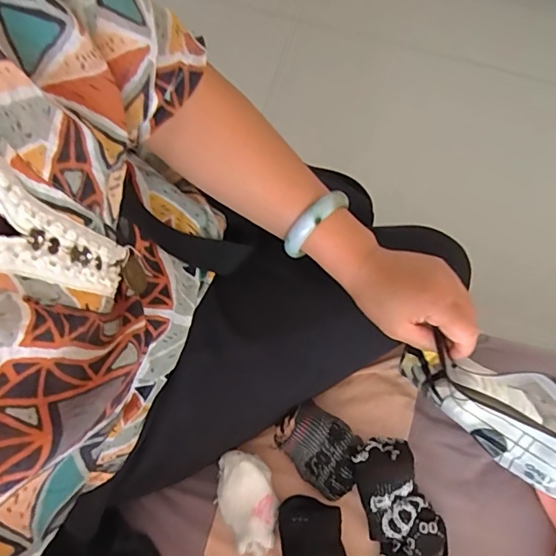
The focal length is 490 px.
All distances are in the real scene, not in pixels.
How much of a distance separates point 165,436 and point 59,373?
173 mm

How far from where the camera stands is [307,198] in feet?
1.43

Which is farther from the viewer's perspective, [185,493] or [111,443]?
[185,493]

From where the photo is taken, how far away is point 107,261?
0.35 m

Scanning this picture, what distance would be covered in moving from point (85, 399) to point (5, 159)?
0.441ft

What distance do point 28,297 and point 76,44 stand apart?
5.42 inches

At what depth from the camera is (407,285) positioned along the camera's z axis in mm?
411

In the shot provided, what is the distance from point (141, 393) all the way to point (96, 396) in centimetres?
10.1

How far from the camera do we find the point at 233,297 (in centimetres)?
46.9

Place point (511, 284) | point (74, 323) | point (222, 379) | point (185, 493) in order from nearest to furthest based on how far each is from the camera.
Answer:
1. point (74, 323)
2. point (222, 379)
3. point (185, 493)
4. point (511, 284)

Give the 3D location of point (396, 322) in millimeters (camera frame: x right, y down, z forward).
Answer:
(104, 40, 425)

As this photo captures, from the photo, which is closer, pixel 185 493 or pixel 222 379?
pixel 222 379

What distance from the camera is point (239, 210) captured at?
470mm

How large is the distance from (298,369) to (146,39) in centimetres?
28.3

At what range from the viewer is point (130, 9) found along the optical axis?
1.105ft

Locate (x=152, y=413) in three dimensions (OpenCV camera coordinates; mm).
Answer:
(-108, 119, 427)

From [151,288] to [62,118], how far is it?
0.15 m

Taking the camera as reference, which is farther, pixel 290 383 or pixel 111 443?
pixel 290 383

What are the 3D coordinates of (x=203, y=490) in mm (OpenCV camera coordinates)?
(-79, 226, 510)

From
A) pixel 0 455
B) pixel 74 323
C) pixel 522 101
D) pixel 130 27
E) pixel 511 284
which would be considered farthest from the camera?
pixel 511 284

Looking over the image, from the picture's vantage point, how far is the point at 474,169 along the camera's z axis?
1.84 meters

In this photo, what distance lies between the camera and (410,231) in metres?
0.55

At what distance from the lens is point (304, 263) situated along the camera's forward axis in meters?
0.49
